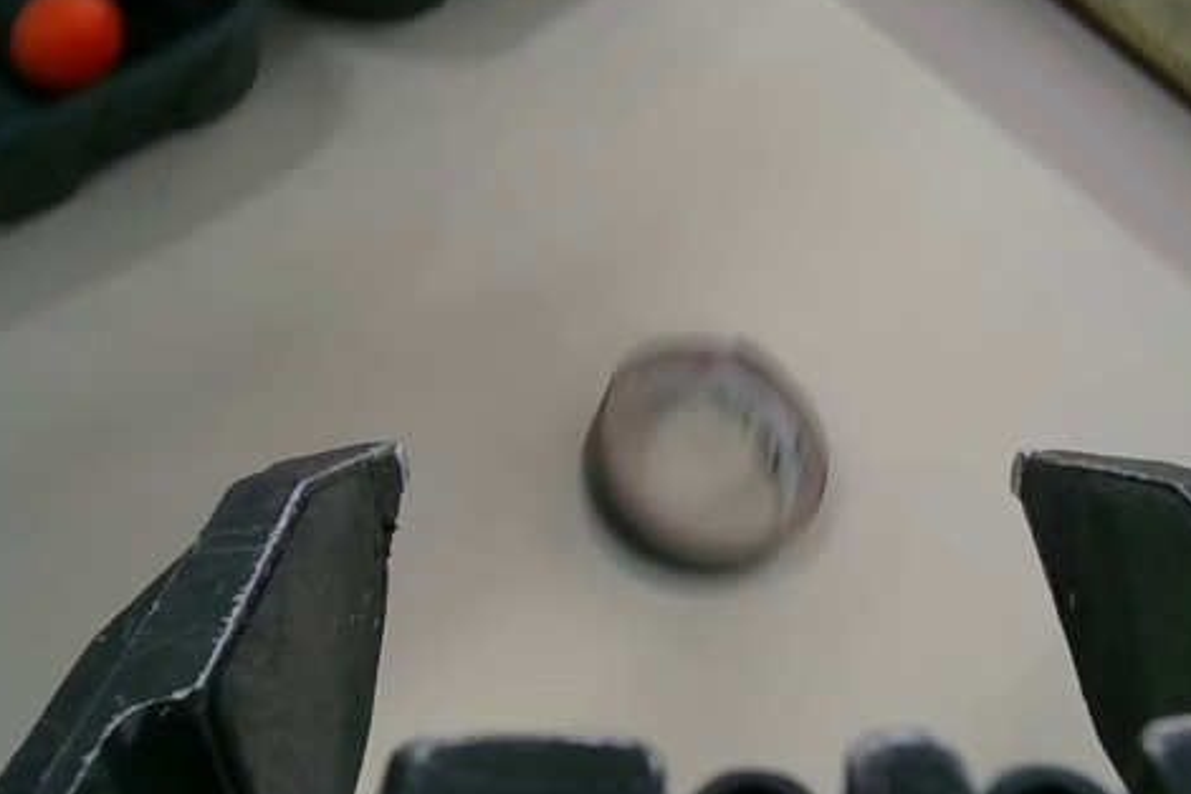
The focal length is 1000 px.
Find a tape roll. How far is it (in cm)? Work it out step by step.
Position in the image: (704, 446)
Edge pixels: (600, 410), (820, 501)
Span in the image = √((820 - 600)² + (501 - 410)²) = 238 px
Real span ≈ 5.3 cm
Depth = focal length · real span / span in the image = 1000 · 5.3 / 238 = 22.3 cm
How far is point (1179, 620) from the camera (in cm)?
7.5
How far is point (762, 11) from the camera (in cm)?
31.4
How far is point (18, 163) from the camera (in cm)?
18.9
